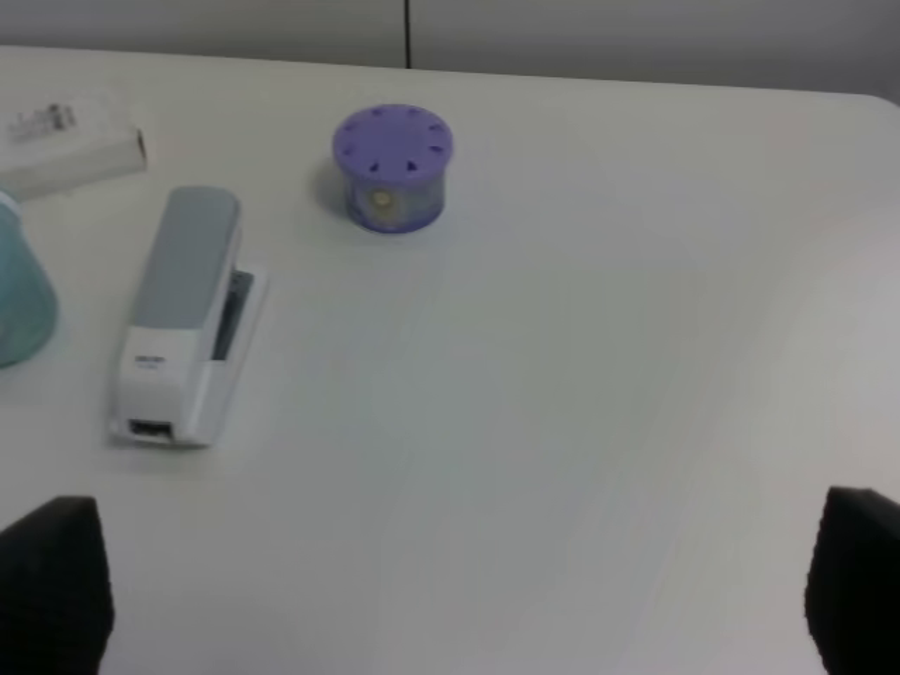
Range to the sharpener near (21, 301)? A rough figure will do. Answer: I'd say 46 cm.
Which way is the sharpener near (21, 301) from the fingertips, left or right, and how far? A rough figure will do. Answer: Estimate: 22 cm to the left.
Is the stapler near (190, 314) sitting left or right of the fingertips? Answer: The answer is left.
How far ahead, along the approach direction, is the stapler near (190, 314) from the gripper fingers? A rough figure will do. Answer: Approximately 29 cm.
